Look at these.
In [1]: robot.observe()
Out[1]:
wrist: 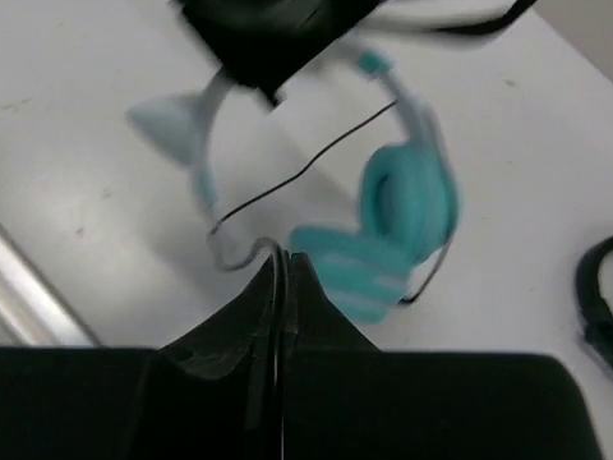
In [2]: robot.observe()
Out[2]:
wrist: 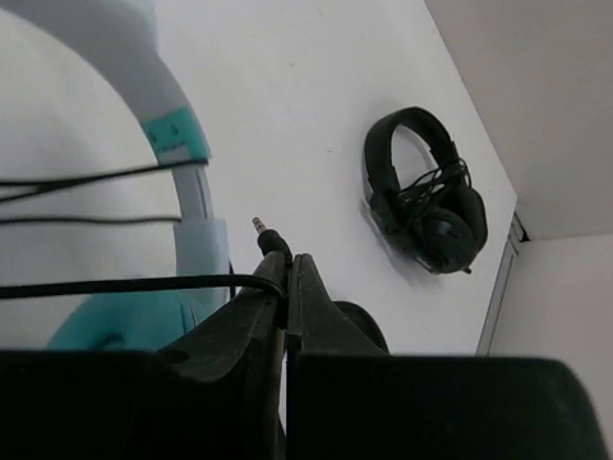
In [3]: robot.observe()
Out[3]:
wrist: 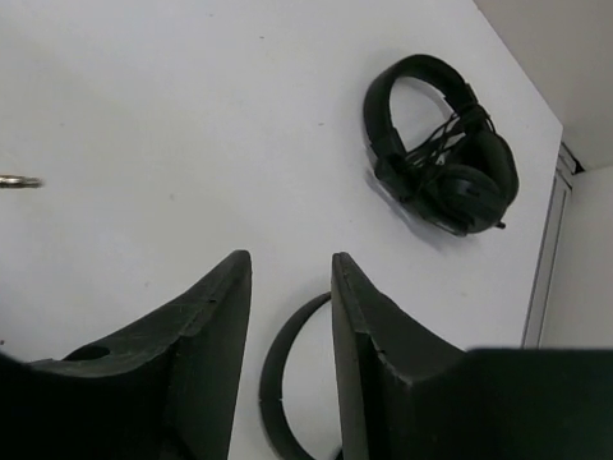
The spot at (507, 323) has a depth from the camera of fifty-seven centimetres.
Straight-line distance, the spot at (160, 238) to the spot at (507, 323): forty-one centimetres.
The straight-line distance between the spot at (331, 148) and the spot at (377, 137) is five centimetres.
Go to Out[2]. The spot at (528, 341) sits seventy-four centimetres from the camera.
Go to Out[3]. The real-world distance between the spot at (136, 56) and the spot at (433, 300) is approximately thirty-four centimetres.
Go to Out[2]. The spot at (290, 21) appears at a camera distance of forty-seven centimetres.
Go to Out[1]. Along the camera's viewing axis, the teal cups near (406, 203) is thirty-three centimetres out.
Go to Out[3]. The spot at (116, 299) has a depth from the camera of thirty-one centimetres.
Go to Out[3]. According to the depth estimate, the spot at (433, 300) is fifty centimetres from the camera.
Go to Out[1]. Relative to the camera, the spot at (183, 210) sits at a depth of forty-six centimetres.
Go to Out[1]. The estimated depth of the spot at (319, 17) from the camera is twenty-two centimetres.
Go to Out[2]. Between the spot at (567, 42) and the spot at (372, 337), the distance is forty-eight centimetres.
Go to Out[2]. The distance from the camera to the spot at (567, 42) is sixty-four centimetres.
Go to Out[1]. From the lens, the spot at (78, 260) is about forty-two centimetres away.
